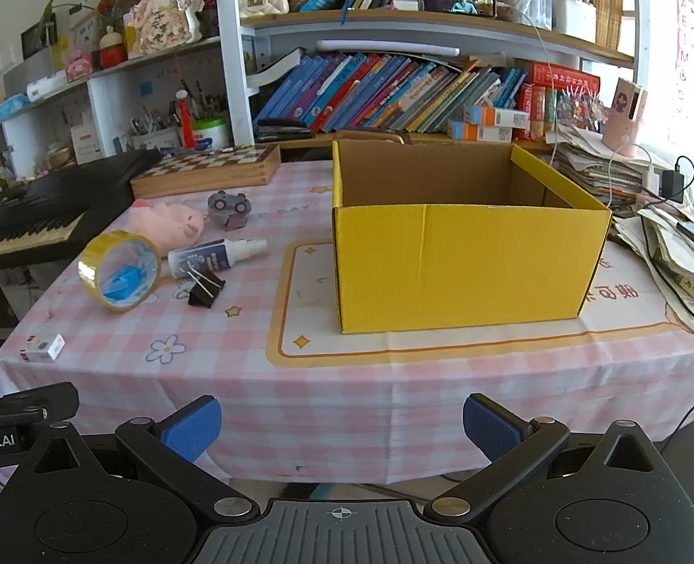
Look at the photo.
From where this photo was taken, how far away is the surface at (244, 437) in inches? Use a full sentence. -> Along the camera's viewing axis, the surface at (244, 437) is 12.8in out.
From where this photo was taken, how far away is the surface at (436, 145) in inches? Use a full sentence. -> Along the camera's viewing axis, the surface at (436, 145) is 17.0in out.
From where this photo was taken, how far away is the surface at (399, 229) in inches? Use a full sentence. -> Along the camera's viewing axis, the surface at (399, 229) is 10.3in out.
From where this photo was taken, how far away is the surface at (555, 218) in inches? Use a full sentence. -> Along the camera's viewing axis, the surface at (555, 218) is 10.3in out.
